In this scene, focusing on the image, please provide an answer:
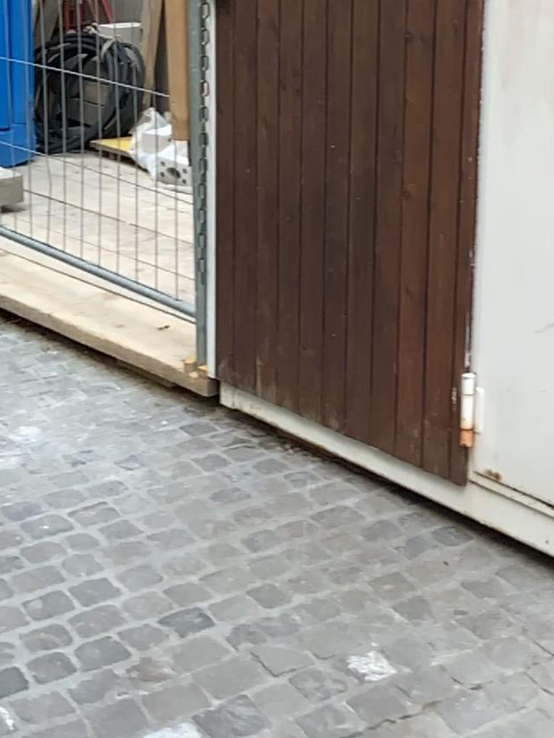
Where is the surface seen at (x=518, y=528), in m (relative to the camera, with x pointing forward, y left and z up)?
(3.04, -0.53, -0.35)

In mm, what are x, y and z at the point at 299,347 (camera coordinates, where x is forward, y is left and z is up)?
(3535, -57, 54)

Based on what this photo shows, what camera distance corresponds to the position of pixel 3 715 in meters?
2.60

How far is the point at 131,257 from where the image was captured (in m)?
4.75

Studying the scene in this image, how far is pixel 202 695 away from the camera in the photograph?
2.65 m

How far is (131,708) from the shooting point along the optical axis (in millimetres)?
2612

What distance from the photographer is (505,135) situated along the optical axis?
2829 millimetres

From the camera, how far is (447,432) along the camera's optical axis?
3153 millimetres

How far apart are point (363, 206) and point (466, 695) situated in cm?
115

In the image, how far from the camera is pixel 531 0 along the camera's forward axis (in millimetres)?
2688

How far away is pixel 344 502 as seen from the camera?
3.40 m

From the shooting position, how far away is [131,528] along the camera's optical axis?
3.27 meters

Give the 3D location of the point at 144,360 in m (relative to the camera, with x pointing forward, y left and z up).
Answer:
(4.17, 0.39, 0.03)
